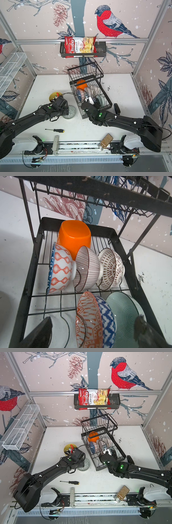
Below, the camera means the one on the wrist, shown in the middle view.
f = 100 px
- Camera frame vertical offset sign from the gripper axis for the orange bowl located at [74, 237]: Up
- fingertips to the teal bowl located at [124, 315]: 6.0 inches
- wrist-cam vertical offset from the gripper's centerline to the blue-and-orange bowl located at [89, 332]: Down: 5.7 inches
